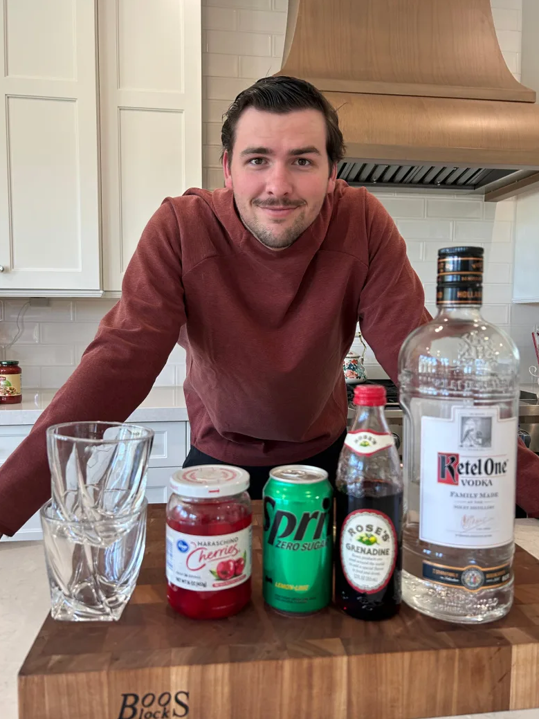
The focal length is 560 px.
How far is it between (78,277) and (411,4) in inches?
61.0

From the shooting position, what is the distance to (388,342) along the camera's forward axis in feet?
3.62

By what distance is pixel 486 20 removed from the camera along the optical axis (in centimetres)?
206

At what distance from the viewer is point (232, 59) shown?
232 cm

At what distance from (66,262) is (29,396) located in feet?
1.83

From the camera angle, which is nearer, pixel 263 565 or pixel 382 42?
pixel 263 565

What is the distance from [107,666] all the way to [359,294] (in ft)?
2.84

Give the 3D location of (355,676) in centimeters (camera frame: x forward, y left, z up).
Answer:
(48, -7, -27)

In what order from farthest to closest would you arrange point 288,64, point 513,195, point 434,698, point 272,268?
point 513,195 → point 288,64 → point 272,268 → point 434,698

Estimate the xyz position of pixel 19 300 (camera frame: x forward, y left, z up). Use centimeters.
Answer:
(231, 103, 24)

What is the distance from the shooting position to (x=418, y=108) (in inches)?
72.7

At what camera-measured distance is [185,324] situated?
1185 mm

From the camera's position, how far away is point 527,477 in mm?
799

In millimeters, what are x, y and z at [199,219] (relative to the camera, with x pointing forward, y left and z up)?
(1104, 138, 277)

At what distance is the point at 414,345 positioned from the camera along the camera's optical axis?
0.61m

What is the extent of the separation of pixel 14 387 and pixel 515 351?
190 cm

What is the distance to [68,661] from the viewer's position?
47cm

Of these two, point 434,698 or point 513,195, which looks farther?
point 513,195

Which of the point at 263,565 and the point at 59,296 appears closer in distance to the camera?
the point at 263,565

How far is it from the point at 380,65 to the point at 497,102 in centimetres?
43

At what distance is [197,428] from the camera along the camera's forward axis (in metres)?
1.37

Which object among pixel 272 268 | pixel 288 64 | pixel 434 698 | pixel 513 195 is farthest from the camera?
pixel 513 195

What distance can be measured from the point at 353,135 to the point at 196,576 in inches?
63.6
